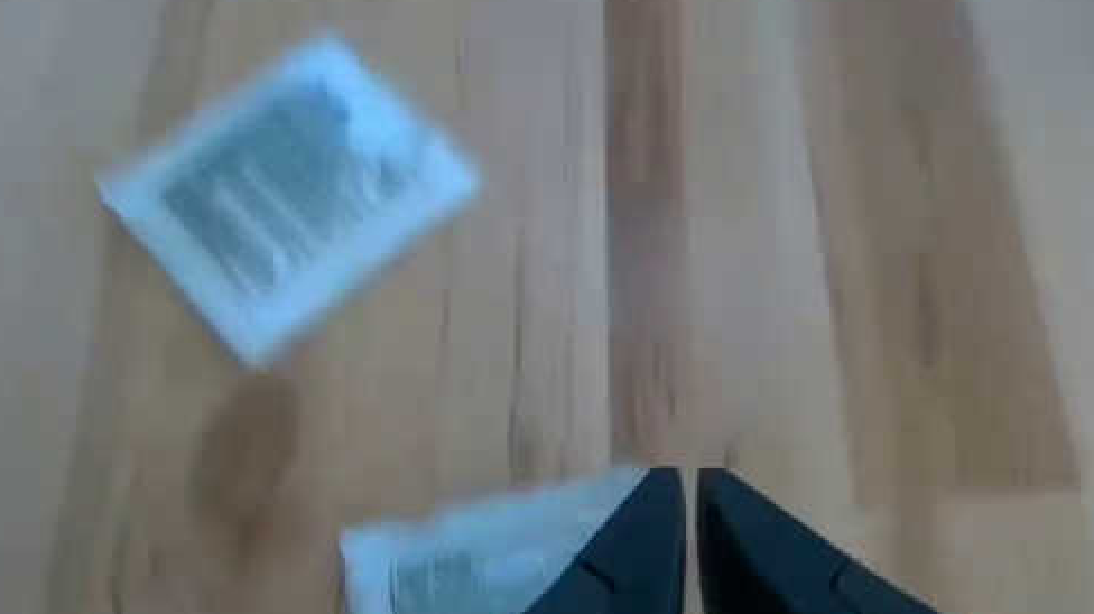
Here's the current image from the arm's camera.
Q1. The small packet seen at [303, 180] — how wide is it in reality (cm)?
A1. 5.8 cm

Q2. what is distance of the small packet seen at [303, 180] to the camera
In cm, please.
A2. 14.8 cm

